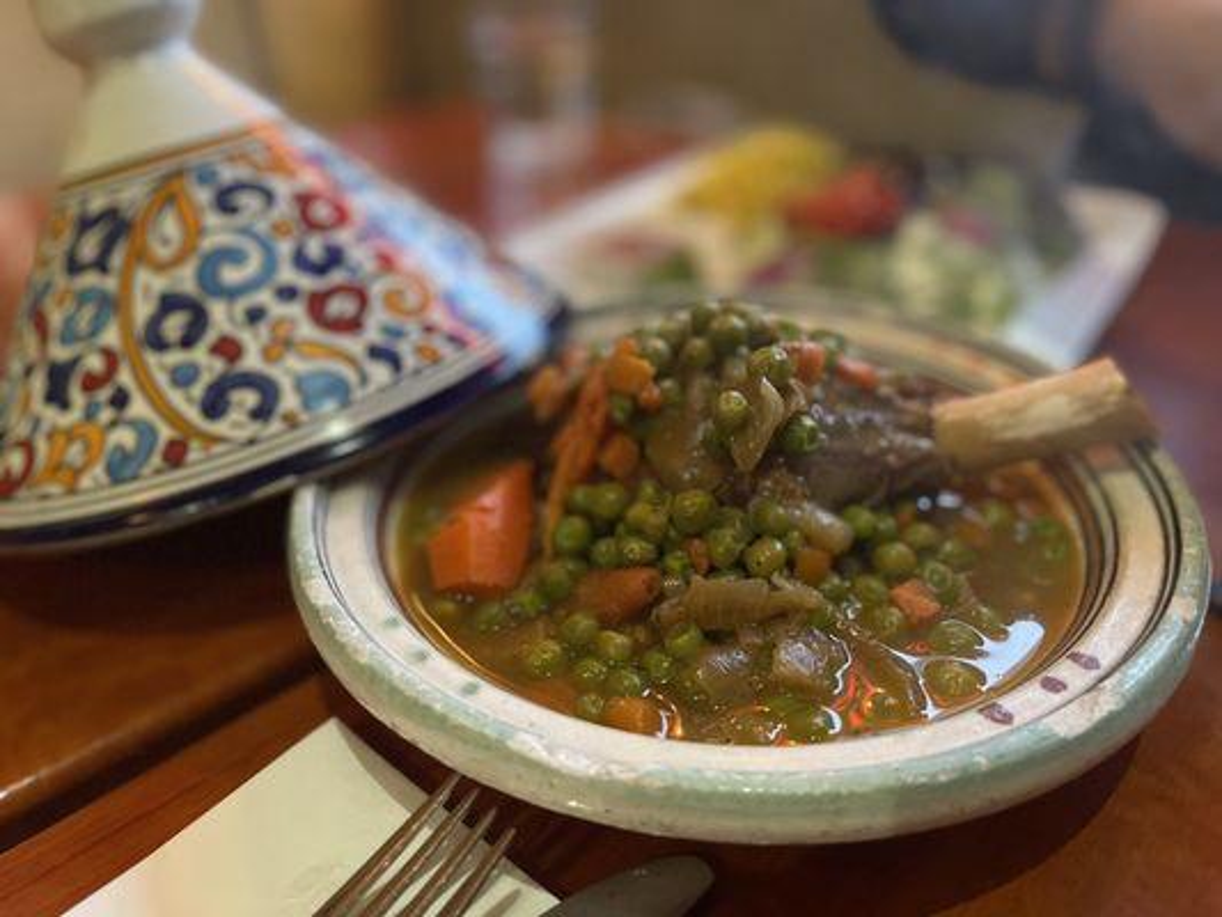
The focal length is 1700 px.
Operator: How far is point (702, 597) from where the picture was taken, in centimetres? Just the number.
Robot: 49.1
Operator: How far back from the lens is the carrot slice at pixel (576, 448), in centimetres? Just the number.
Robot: 53.8
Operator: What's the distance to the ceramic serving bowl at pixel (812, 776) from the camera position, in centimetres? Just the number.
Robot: 42.3
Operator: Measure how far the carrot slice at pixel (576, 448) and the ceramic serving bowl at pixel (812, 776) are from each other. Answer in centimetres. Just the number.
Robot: 15.4
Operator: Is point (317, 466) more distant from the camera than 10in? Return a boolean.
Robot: True
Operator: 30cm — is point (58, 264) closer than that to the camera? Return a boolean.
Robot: False
